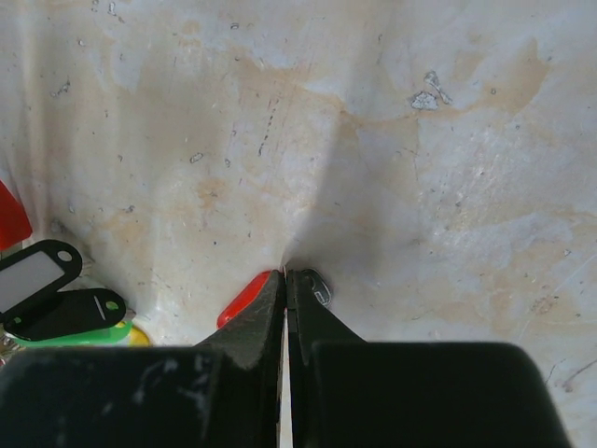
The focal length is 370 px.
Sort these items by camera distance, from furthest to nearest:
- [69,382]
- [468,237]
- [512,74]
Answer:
1. [468,237]
2. [512,74]
3. [69,382]

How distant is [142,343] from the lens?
188mm

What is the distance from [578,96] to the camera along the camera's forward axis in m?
0.11

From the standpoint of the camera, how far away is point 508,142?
0.382 ft

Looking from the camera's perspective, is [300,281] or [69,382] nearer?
[69,382]

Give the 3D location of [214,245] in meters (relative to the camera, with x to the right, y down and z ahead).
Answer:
(-0.036, 0.008, 0.157)

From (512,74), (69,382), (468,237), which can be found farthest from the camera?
(468,237)

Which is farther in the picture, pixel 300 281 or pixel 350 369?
pixel 300 281

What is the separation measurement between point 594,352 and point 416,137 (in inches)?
4.21

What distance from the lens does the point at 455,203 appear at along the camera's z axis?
12.7 centimetres

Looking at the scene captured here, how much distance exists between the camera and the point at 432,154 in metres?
0.12

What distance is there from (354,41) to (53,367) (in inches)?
4.59

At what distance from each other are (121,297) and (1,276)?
51 millimetres

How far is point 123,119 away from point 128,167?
2.0 cm

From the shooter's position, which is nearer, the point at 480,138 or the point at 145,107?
the point at 480,138

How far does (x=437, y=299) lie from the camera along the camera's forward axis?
0.14 m

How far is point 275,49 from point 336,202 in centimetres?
5.7

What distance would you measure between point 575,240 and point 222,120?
0.13 metres

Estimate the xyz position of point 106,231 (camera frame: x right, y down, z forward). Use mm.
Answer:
(-88, 2, 167)

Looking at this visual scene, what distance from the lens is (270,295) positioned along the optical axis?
113 mm

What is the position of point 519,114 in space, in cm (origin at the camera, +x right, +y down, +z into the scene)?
(6.9, -3.5, 11.3)

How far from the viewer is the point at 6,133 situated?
0.16m

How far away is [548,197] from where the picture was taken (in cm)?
12.0
